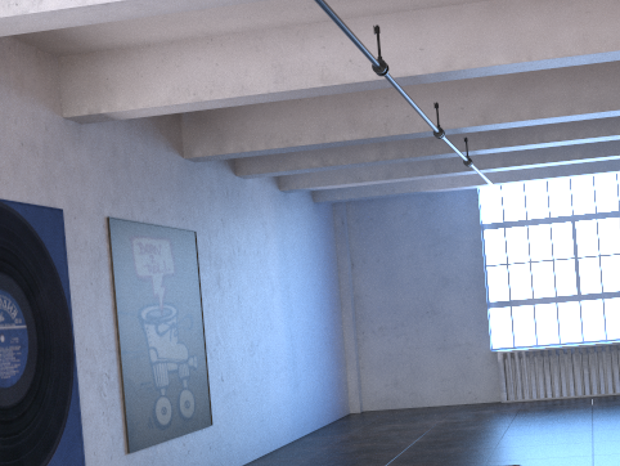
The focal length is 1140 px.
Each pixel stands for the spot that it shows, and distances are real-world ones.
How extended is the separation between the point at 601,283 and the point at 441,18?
1058cm

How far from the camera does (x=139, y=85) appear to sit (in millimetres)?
9555

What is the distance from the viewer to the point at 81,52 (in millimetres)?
9629

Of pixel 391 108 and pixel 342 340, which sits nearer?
pixel 391 108

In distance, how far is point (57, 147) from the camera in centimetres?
954

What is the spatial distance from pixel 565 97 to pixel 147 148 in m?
4.20

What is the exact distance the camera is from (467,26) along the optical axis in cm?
892

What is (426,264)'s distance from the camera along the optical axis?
19.2m

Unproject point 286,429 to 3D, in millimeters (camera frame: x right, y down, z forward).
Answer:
(-320, 2634, 15200)

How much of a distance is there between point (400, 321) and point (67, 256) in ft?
34.2

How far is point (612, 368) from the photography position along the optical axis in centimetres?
1812

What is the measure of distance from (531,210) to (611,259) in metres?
1.55

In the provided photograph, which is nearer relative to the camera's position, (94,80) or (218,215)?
(94,80)

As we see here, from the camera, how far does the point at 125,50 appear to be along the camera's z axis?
9.60 meters

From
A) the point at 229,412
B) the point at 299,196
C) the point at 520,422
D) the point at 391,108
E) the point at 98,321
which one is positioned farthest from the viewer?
the point at 299,196

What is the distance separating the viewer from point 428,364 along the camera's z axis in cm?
1906

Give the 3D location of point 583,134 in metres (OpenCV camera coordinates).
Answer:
(3.18, -1.15, 13.22)

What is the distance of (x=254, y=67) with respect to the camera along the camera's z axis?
933 centimetres

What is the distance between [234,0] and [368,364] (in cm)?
1324

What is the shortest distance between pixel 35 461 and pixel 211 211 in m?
5.09

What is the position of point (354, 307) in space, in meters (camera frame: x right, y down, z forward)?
(0.76, 1.26, 19.41)

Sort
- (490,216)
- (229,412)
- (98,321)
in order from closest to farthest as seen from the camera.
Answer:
(98,321), (229,412), (490,216)

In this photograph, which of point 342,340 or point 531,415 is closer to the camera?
point 531,415
